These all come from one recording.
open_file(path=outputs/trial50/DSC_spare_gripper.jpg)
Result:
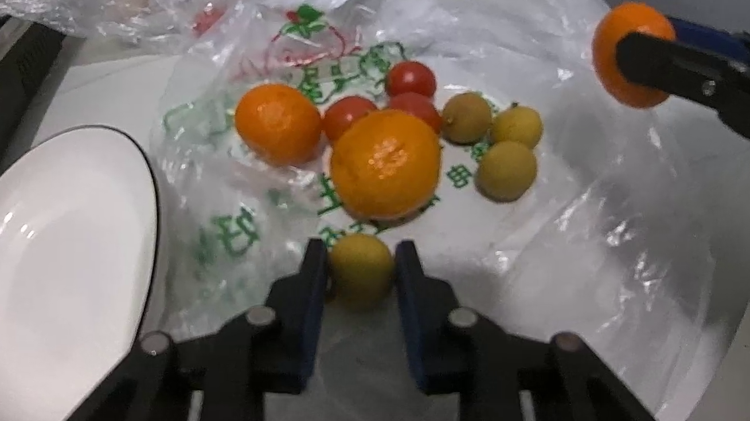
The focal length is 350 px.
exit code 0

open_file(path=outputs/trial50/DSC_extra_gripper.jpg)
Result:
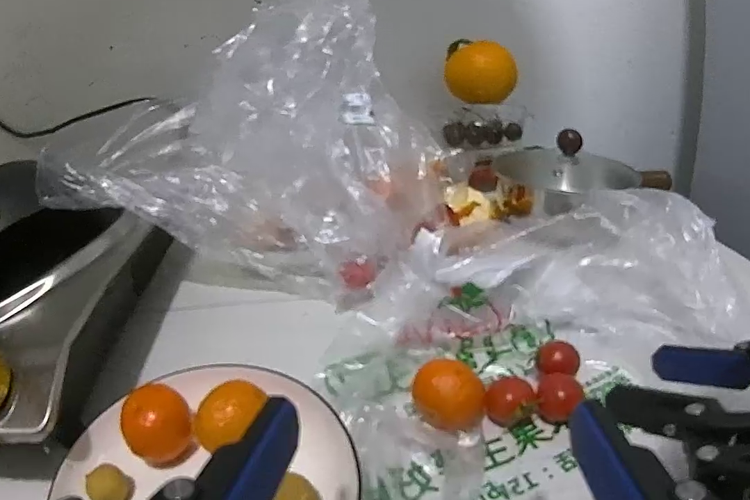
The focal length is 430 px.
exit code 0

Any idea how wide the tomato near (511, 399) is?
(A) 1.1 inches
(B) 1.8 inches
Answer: A
